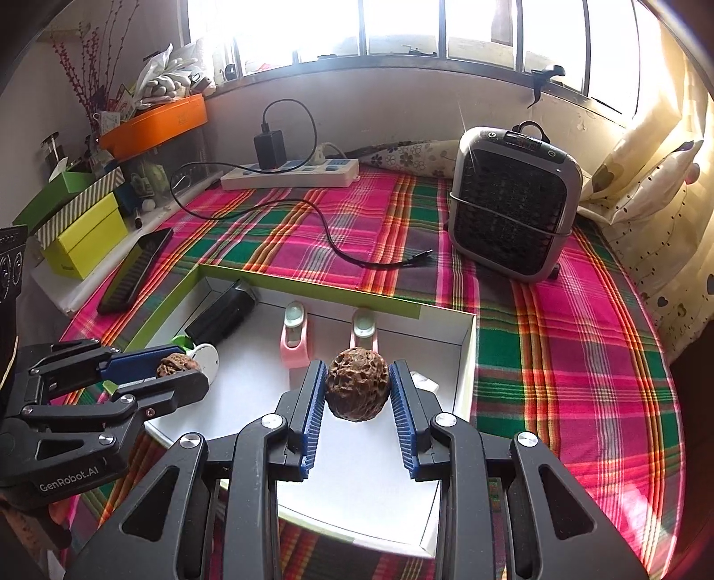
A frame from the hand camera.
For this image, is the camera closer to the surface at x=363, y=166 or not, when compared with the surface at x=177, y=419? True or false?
False.
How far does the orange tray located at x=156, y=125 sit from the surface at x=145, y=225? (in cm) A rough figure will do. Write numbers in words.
Twenty centimetres.
